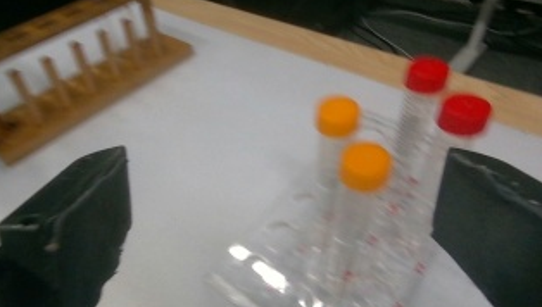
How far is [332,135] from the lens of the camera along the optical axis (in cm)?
18.1

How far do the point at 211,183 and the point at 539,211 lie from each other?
0.849 feet

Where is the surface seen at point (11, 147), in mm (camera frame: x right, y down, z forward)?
(-235, -5, 321)

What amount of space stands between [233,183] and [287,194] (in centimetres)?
10.5

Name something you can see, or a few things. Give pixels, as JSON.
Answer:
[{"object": "clear rack", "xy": [311, 283]}]

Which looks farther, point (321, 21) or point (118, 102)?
point (321, 21)

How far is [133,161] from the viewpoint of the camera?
328mm

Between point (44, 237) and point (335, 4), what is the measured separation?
1.728m

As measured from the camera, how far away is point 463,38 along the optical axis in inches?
68.31

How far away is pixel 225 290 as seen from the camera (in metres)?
0.170

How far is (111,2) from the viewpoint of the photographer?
0.374 meters

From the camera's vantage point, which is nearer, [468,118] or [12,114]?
[468,118]

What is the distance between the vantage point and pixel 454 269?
0.826 ft

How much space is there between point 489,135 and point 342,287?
24.9 cm

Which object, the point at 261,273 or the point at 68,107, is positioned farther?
the point at 68,107

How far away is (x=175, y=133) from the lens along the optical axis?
1.162ft

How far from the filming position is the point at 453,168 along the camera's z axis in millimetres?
88

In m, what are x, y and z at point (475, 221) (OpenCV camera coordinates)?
(0.043, 0.014, 0.083)
